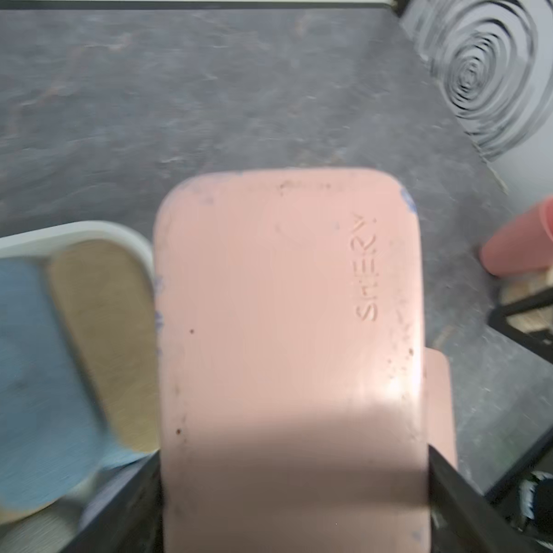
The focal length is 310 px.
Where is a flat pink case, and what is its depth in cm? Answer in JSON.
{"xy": [290, 336], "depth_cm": 6.8}
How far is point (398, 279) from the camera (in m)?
0.071
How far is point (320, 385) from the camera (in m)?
0.068
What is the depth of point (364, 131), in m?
0.478
